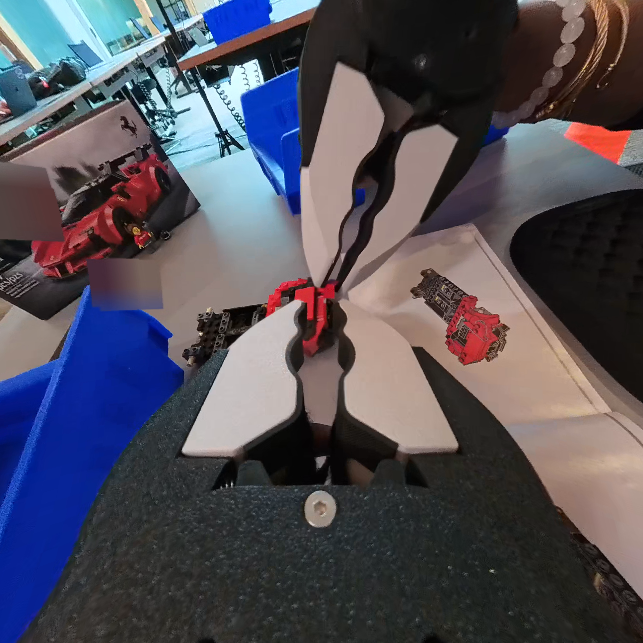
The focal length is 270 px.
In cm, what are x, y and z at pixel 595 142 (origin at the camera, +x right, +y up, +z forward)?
(106.2, 69.2, 104.5)

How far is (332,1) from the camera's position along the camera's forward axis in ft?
0.335

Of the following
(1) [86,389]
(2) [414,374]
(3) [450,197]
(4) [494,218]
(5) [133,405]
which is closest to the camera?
(2) [414,374]

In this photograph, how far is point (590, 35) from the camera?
164mm

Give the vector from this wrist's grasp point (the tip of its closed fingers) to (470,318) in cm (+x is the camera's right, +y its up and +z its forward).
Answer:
(10.9, -0.7, 5.3)

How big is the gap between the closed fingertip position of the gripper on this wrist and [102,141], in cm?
37.8

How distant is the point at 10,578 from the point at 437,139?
223mm

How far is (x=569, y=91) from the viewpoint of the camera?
0.623ft

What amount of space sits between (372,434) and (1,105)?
124.33 inches

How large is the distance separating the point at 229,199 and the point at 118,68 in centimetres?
332.5

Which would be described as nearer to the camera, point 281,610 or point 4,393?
point 281,610

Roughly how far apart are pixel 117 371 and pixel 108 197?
31.1 centimetres

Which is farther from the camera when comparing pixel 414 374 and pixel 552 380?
pixel 552 380

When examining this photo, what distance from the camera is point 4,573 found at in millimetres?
79

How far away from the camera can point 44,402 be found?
0.110 meters

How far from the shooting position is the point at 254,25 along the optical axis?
1185mm

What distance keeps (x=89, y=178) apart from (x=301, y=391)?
418 millimetres

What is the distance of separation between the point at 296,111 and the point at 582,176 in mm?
357

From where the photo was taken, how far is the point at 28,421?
22.5cm

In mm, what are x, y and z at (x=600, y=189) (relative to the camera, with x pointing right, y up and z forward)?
(248, 117, 239)

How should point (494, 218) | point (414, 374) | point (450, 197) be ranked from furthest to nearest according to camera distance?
1. point (450, 197)
2. point (494, 218)
3. point (414, 374)

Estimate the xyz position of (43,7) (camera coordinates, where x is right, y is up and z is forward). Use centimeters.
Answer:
(-364.2, 410.6, 352.8)

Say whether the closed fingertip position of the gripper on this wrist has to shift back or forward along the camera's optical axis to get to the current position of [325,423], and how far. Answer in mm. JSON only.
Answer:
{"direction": "forward", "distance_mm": 37}

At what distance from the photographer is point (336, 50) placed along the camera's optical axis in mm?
107

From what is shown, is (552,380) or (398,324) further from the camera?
(398,324)

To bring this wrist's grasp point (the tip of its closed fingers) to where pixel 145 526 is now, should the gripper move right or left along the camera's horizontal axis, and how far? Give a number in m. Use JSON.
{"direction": "left", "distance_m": 0.033}

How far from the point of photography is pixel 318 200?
0.404 ft
